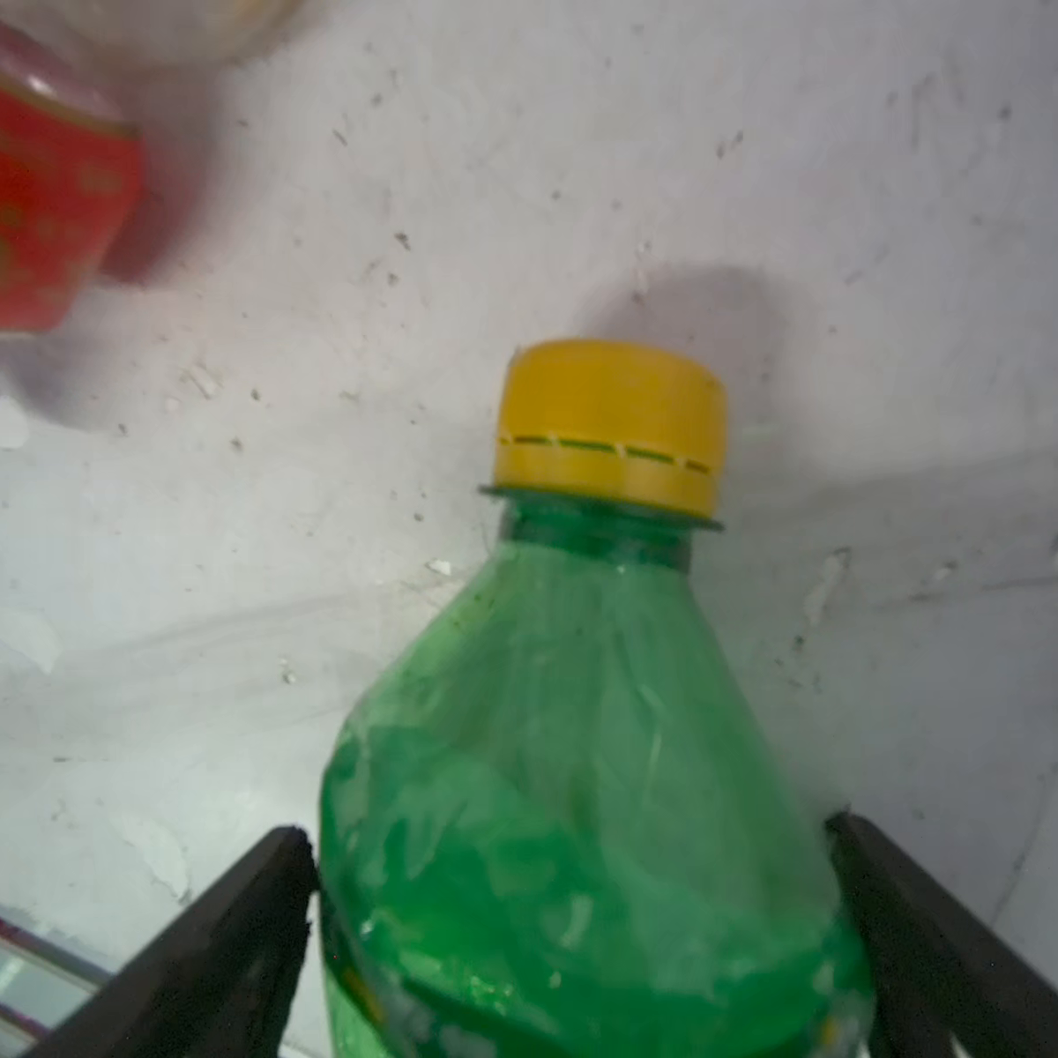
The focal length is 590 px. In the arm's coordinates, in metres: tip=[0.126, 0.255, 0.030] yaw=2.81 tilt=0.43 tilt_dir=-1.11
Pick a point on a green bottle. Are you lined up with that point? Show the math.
Green bottle: at (582, 890)
Where the gripper would land: (582, 792)
Gap right in the image ≈ 0.012 m
Gap up in the image ≈ 0.020 m (as if seen from straight overhead; perspective puts the point's pixel below the landing spot)
Image right, in the arm's axes = (cos(yaw), sin(yaw)) = (cos(2.81), sin(2.81)) = (-0.946, 0.326)
Image up, in the arm's axes = (-sin(yaw), cos(yaw)) = (-0.326, -0.946)
Move = gap right * image right + gap up * image up = 0.012 * (-0.946, 0.326) + 0.020 * (-0.326, -0.946) = (-0.018, -0.015) m
Goal = tip + move = (0.126, 0.255) + (-0.018, -0.015) = (0.108, 0.240) m
Distance to move = sqrt((-0.018)^2 + (-0.015)^2) = 0.023 m
Lined up (within 0.02 m)? 0.023 >= 0.02, so no
